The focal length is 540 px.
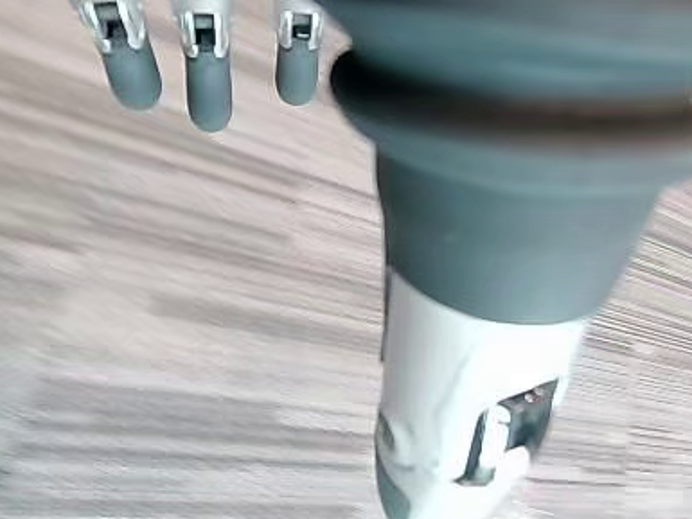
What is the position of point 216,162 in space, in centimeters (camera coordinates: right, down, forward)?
(-15.1, -11.3, 60.7)

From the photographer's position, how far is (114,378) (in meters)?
0.548

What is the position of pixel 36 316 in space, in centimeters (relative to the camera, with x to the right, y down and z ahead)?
(-30.0, 5.5, 50.6)

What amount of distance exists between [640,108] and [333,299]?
0.631 m

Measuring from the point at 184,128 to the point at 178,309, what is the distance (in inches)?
7.92

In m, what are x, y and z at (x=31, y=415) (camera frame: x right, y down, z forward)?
(-0.301, 0.148, 0.506)

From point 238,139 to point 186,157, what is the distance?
0.069 meters

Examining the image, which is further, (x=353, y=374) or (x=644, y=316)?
(x=644, y=316)

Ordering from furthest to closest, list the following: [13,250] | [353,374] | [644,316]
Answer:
1. [644,316]
2. [353,374]
3. [13,250]

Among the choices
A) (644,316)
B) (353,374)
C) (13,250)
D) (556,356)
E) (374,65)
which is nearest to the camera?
(374,65)

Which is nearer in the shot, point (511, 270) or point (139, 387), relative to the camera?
point (511, 270)

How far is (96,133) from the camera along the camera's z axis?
532 millimetres

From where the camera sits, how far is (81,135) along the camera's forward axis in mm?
525

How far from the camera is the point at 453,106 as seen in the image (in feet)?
0.213

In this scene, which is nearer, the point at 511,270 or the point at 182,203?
the point at 511,270

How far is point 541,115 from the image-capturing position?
0.216 feet

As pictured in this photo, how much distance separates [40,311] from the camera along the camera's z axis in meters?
0.507

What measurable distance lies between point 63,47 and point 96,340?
11.79 inches

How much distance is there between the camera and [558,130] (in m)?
0.066

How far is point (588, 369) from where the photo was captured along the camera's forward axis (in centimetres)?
96.7

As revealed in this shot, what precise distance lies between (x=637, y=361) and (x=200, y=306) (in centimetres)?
80.9

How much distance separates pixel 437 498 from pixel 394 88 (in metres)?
0.093

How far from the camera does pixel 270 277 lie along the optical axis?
644 millimetres
